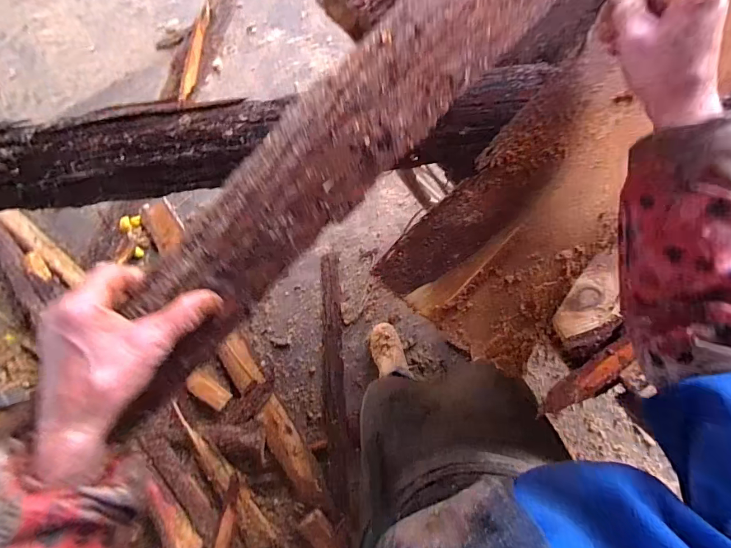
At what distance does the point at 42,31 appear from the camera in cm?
139.7

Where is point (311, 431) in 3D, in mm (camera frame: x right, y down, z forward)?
(-179, 522, 1317)

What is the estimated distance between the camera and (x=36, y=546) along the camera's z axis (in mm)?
232

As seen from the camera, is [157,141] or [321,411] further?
[321,411]

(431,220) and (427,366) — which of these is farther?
(427,366)

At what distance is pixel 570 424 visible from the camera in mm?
1253

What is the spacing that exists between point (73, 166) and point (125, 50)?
1.292 meters

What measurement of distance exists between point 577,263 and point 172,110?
0.454 metres

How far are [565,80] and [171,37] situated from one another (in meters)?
1.422

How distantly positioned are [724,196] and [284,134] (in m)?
0.341

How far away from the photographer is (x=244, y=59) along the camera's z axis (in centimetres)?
134.3

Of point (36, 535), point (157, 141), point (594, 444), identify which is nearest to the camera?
point (36, 535)

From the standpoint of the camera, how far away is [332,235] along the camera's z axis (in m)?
1.311

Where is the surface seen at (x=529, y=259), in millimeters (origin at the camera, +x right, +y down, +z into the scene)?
(177, -16, 431)

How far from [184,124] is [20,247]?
4.854 feet

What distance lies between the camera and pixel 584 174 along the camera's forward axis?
42.9 centimetres

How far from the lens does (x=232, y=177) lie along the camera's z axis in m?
0.323

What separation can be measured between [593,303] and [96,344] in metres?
0.497

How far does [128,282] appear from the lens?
30.7 centimetres

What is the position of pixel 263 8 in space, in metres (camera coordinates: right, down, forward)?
(-0.338, -0.883, 1.323)

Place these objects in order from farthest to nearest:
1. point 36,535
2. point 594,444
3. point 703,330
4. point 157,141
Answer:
point 594,444 > point 157,141 > point 703,330 > point 36,535

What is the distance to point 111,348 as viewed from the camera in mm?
263

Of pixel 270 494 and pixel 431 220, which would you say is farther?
pixel 270 494
